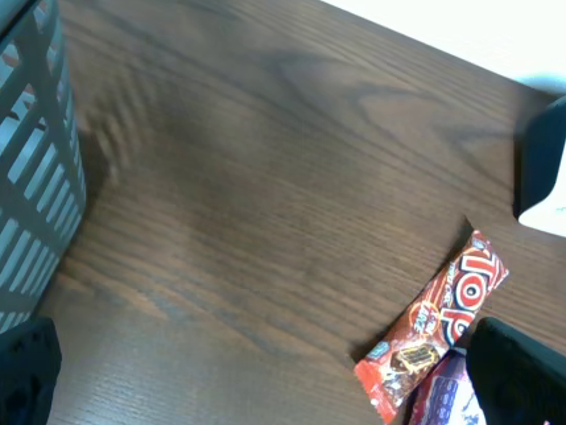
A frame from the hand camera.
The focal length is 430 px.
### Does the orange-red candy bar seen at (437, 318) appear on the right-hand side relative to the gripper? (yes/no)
yes

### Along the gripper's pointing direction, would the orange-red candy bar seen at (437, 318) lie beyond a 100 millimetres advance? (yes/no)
yes

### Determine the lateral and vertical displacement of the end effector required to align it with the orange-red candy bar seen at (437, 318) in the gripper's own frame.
143 millimetres right and 174 millimetres down

